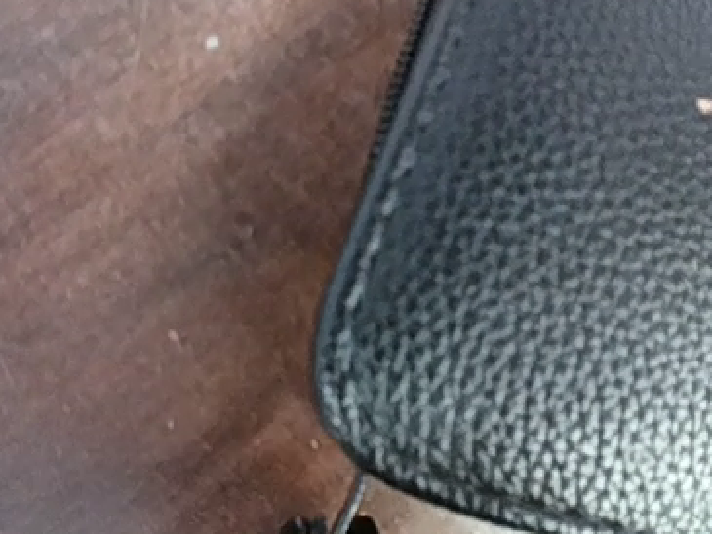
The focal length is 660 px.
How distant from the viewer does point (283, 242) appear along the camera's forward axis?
105mm

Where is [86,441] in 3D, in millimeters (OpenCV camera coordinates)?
(-47, 31, 106)

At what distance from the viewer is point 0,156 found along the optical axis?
0.101 metres

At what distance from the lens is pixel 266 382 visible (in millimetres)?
107

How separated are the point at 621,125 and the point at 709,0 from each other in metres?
0.025

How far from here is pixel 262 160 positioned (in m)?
0.104

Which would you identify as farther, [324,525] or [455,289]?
[324,525]

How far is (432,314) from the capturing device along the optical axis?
7.6 centimetres

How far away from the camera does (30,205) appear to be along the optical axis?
0.336 feet

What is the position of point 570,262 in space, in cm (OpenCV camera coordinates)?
(2.6, 0.0, 7.7)

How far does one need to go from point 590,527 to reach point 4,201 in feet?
0.336

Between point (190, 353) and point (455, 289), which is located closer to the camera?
point (455, 289)

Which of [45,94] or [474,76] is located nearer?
[474,76]

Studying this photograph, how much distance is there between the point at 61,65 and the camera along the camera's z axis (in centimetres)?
10.1

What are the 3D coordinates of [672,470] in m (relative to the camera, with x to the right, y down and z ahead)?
(0.038, 0.025, 0.070)

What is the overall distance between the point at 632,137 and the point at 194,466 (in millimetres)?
86

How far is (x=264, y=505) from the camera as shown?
4.28 inches

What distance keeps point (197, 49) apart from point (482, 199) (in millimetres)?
55

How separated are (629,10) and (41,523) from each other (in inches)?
5.08

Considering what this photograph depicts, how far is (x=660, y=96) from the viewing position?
0.257 feet

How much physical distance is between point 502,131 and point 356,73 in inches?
1.35
